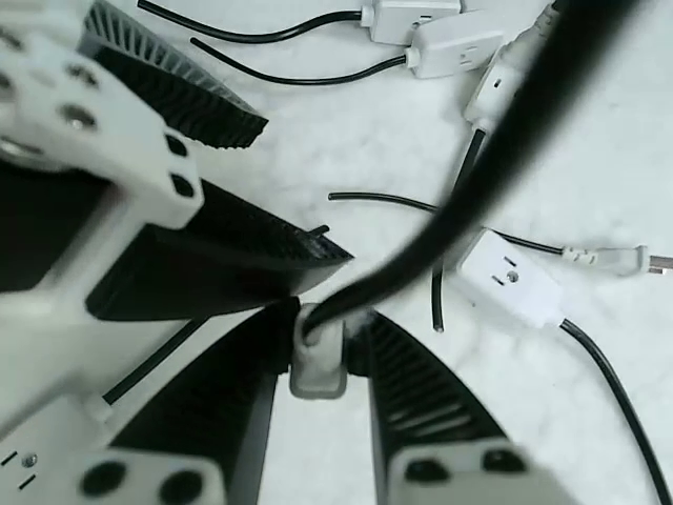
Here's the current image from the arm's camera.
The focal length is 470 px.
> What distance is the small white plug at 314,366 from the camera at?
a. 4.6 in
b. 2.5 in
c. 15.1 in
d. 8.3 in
a.
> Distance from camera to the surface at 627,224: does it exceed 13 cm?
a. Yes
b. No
a.
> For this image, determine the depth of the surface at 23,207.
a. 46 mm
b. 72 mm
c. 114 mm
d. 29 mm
b.
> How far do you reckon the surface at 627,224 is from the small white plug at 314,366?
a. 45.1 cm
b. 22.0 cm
b.
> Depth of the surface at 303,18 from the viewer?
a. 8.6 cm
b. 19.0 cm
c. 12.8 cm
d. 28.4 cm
d.
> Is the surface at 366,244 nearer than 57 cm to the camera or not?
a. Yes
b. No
a.
